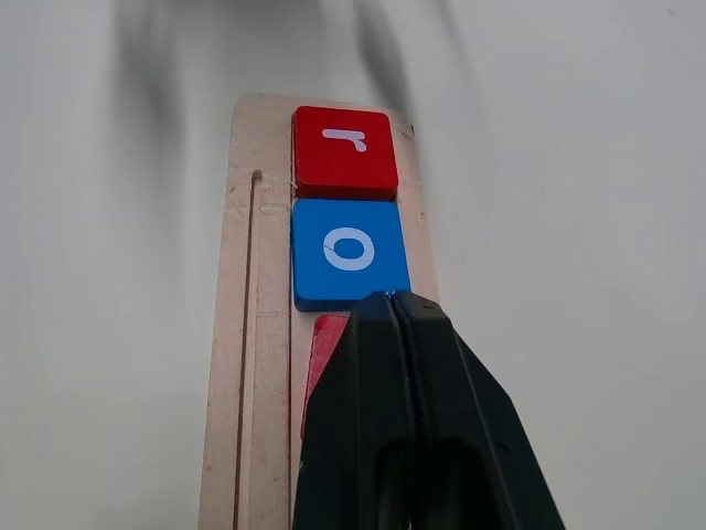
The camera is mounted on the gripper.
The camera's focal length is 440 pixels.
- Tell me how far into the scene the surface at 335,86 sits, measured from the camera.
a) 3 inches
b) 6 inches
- b
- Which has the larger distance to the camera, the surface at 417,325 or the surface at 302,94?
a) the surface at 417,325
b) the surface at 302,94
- b
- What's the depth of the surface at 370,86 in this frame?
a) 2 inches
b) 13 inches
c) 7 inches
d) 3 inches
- c
